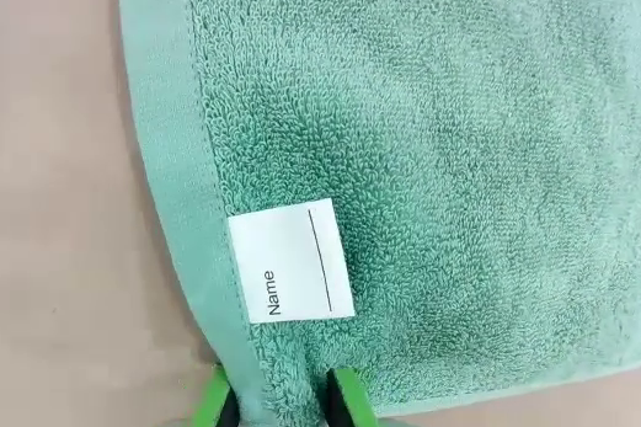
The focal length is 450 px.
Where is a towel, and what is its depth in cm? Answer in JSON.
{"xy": [426, 160], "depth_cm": 12.0}
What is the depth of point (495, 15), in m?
0.104
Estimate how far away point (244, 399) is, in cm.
14.4
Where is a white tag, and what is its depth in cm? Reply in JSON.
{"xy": [290, 262], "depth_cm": 12.7}
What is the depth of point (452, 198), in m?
0.124
